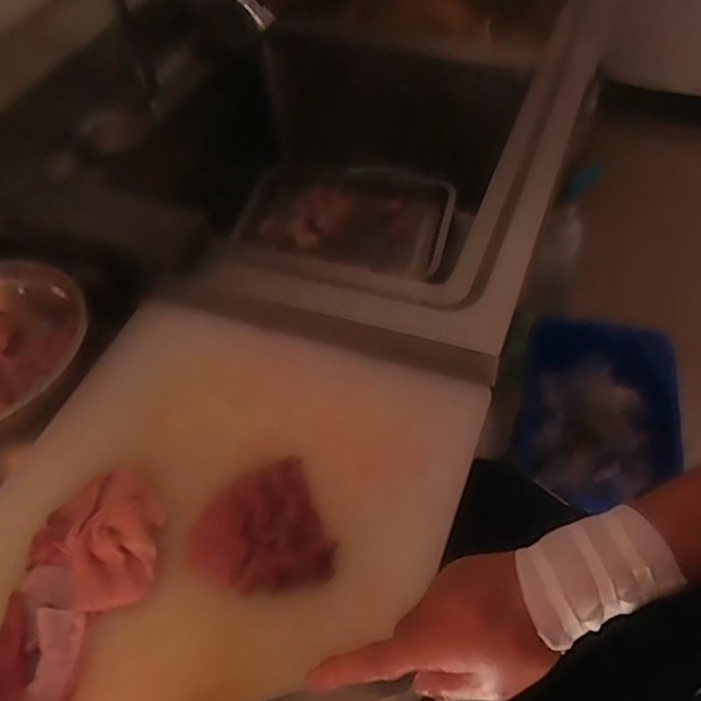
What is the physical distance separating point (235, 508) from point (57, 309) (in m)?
0.31

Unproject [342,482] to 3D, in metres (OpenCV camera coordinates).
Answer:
(-0.005, 0.120, 0.587)

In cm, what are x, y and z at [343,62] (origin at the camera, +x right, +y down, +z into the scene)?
(-0.8, -53.3, 119.6)

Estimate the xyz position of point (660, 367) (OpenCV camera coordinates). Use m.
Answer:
(0.631, 0.034, 1.237)

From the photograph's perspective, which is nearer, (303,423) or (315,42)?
(303,423)

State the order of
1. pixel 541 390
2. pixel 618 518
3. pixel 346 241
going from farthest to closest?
1. pixel 541 390
2. pixel 346 241
3. pixel 618 518

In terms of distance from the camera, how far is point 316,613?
1.774 ft

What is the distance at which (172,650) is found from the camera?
0.52m

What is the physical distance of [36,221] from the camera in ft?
2.41

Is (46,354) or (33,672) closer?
(33,672)

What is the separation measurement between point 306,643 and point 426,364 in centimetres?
27.0

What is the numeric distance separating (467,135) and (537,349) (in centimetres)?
43.7

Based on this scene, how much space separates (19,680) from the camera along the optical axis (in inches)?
19.93

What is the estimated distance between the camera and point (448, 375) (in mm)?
625

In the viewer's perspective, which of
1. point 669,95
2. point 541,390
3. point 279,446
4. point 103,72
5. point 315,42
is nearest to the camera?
point 279,446

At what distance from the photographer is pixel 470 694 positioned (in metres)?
0.38

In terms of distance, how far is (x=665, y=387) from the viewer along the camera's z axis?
49.95 inches

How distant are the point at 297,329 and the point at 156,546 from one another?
23.9 centimetres

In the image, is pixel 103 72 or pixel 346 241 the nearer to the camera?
pixel 103 72

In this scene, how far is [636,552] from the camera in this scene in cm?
37.0

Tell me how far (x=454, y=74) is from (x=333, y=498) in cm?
75.8

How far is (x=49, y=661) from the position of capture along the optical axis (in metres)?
0.52

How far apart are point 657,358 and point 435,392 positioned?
0.80 metres
